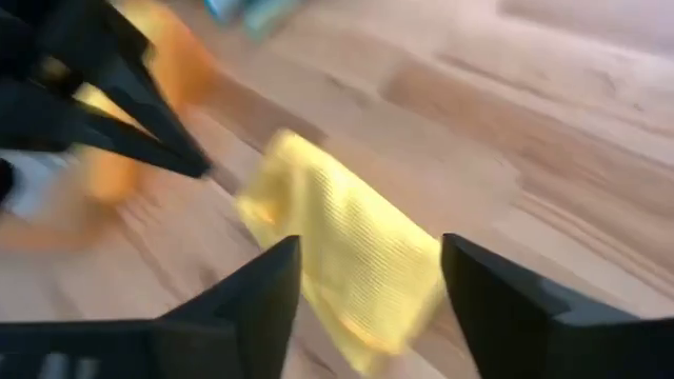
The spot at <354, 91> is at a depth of 27.6 cm.
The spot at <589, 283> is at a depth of 17.9 cm.
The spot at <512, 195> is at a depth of 20.7 cm.
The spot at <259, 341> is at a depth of 6.7 cm.
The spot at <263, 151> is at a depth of 29.5 cm.
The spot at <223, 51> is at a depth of 35.9 cm.
